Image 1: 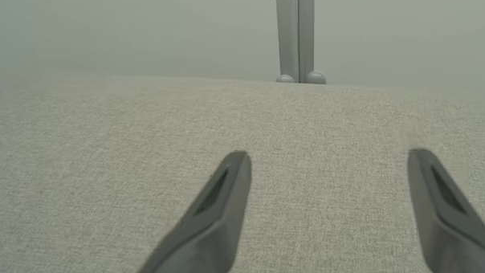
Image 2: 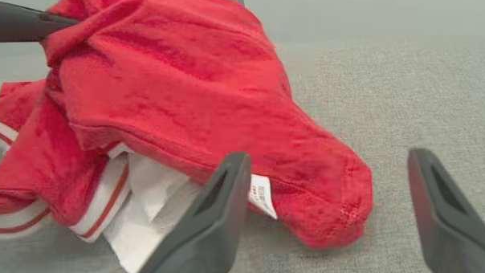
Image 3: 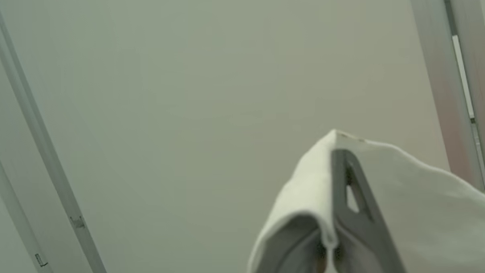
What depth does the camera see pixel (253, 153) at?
about 62.3 centimeters
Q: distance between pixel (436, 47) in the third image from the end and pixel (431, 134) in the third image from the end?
about 41.1 centimeters
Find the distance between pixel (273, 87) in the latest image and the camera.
about 57.3 centimeters
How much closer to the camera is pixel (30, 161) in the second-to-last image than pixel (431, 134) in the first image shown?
13.6 centimeters
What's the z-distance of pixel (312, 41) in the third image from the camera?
about 52.1 centimeters
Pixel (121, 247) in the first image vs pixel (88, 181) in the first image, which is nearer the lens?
pixel (121, 247) in the first image
